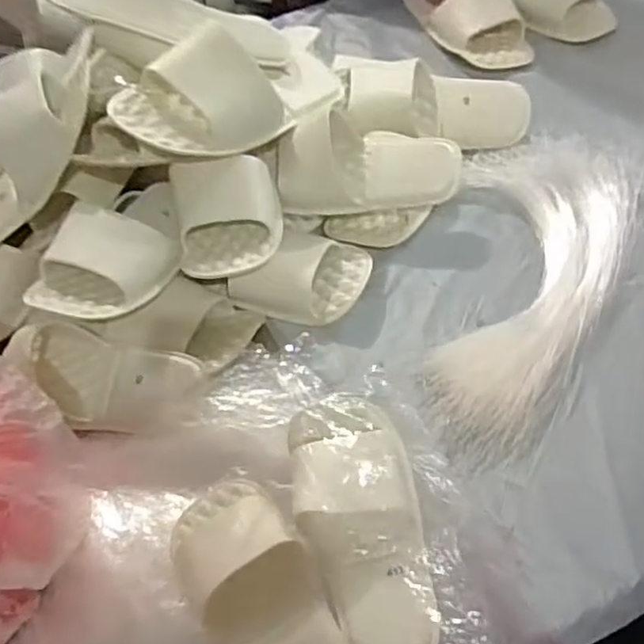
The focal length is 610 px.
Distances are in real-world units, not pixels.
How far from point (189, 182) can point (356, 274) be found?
18.2cm

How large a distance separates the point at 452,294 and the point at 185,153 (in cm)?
29.0

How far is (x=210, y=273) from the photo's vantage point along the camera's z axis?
2.091 feet

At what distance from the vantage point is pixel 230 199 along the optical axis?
2.224 ft

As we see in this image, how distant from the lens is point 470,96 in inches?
31.12

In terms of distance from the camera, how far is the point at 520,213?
2.318ft

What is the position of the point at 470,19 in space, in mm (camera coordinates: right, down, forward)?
(209, -390, 905)

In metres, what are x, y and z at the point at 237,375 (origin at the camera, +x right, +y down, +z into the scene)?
(-0.076, 0.056, 0.606)

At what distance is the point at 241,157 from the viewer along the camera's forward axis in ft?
2.228

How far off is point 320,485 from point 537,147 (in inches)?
19.97

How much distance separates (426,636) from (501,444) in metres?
0.189

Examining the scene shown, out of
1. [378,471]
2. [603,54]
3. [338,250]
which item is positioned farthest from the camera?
[603,54]

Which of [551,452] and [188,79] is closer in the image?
[551,452]

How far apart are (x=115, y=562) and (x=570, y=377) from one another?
1.443 ft

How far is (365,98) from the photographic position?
0.776 m

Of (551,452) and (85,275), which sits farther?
(85,275)

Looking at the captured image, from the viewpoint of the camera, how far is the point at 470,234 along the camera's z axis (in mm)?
714

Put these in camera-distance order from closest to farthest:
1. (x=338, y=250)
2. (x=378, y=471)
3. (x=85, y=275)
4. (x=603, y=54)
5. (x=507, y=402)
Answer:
(x=378, y=471) → (x=507, y=402) → (x=85, y=275) → (x=338, y=250) → (x=603, y=54)

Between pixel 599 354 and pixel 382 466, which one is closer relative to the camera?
pixel 382 466

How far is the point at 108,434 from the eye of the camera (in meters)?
0.617

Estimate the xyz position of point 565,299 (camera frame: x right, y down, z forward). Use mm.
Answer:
(251, -22, 614)

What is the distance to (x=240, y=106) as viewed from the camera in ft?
2.198

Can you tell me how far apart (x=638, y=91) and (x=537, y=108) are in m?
0.155
